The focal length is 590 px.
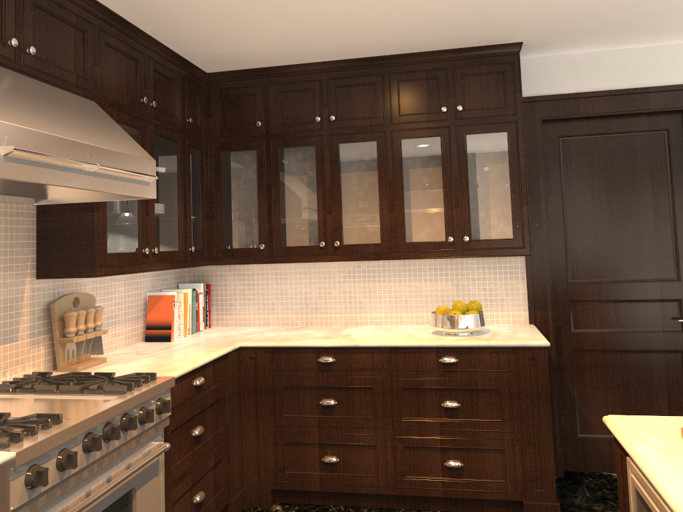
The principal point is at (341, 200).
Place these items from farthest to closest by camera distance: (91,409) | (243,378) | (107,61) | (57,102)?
(243,378)
(107,61)
(57,102)
(91,409)

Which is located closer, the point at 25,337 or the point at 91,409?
the point at 91,409

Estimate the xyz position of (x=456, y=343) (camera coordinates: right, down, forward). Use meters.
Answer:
(0.61, 0.76, 3.13)

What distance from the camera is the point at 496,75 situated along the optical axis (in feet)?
11.5

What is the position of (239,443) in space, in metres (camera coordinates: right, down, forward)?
(-0.57, 1.36, 3.30)

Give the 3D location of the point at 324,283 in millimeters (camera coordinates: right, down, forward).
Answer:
(-113, 550, 3921)

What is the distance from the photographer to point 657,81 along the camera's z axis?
11.8 ft

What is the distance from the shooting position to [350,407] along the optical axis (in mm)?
3242

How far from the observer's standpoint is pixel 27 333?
2.58 meters

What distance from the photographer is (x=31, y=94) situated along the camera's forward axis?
2097 mm

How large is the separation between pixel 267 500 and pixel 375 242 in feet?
5.15

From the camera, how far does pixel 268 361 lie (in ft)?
11.0

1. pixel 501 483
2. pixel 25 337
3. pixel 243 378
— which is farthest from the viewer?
pixel 243 378

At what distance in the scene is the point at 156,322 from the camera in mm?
3486

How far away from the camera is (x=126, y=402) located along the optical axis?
2.12m

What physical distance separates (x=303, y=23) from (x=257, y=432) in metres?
2.26

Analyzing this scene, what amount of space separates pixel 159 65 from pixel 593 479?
137 inches

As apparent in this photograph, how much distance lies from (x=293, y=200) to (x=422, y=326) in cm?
114

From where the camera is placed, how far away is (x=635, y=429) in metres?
1.62

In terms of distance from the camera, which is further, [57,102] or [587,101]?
[587,101]

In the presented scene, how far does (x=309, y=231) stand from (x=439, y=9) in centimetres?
152

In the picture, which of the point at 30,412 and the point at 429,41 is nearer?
the point at 30,412

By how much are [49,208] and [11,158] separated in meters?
1.00
